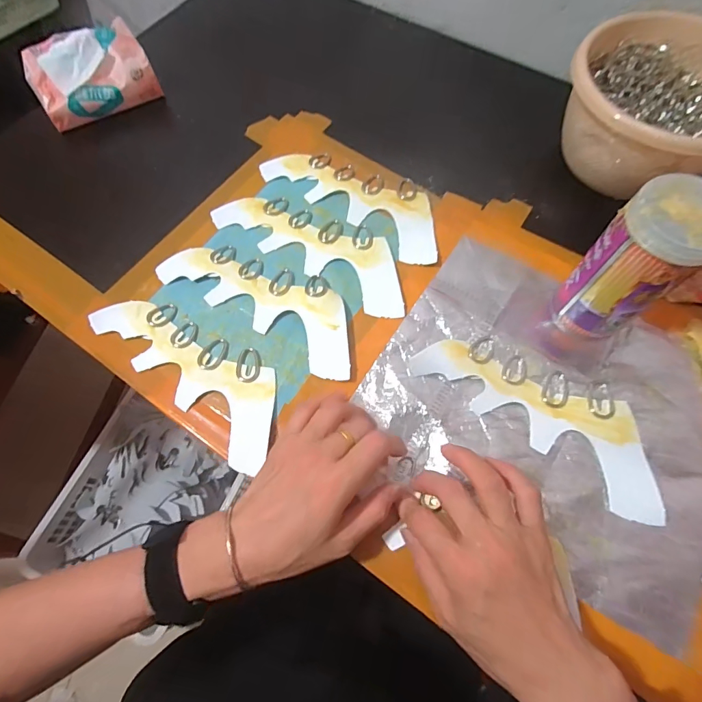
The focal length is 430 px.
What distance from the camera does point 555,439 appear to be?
0.359 metres

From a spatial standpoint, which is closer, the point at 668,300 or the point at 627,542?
the point at 627,542

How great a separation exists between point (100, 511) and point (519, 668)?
0.850 meters

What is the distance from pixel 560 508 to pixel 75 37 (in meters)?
0.673

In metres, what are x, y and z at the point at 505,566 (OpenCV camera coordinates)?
(0.093, 0.131, 0.263)

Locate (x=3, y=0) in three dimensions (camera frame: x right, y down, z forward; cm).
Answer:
(-77.3, -77.7, 90.9)

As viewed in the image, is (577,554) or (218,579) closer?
(218,579)

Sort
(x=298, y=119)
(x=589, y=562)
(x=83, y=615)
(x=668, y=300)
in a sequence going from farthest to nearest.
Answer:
(x=298, y=119), (x=668, y=300), (x=589, y=562), (x=83, y=615)

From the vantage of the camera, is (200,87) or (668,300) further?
(200,87)

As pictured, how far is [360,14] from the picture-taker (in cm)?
57.9

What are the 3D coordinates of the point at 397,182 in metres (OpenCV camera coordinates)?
(0.049, -0.183, 0.467)

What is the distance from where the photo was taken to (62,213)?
1.857 ft

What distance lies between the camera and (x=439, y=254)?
0.430 metres

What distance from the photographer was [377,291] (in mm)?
411

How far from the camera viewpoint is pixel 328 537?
0.278m

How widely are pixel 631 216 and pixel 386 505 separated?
0.854 ft

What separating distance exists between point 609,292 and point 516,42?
45.4 centimetres

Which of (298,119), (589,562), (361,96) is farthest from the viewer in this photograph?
(361,96)

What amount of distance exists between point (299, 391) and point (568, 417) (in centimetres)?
22.8

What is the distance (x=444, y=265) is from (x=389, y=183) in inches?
4.62

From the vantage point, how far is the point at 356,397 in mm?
370

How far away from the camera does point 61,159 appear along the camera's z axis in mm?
537

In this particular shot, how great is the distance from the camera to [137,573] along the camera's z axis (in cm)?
26.5
